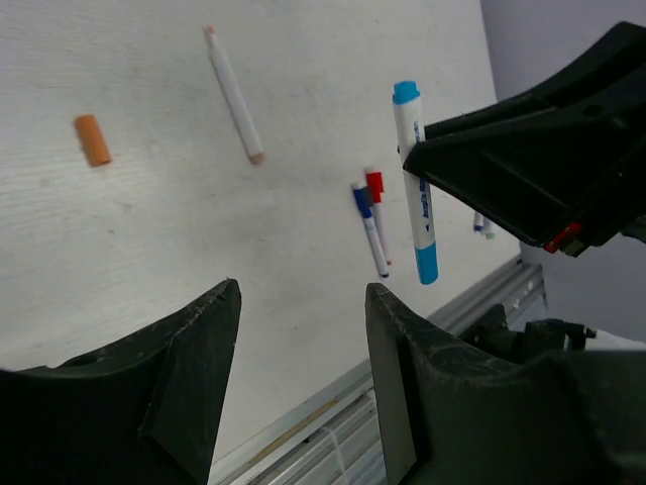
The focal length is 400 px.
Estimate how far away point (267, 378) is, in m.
0.340
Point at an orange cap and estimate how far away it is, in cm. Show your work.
Location: (92, 139)
Edge pixels: (83, 116), (101, 165)
Size in the image = sqrt((101 - 83)^2 + (165 - 116)^2) = 52 px
Real size ≈ 3.2 cm
Depth = focal length * real size / size in the image = 400 * 3.2 / 52 = 24.6 cm
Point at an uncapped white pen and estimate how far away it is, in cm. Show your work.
Location: (234, 96)
Edge pixels: (206, 26), (259, 163)
Size in the image = sqrt((259 - 206)^2 + (163 - 26)^2) = 147 px
Real size ≈ 11.5 cm
Depth = focal length * real size / size in the image = 400 * 11.5 / 147 = 31.3 cm
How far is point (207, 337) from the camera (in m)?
0.107
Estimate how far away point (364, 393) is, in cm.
43.0
